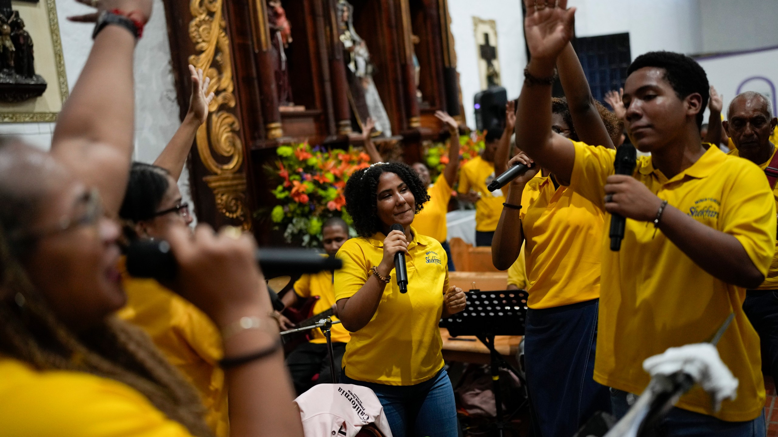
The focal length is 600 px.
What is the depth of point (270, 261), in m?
1.008
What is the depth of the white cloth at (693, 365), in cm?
112.7
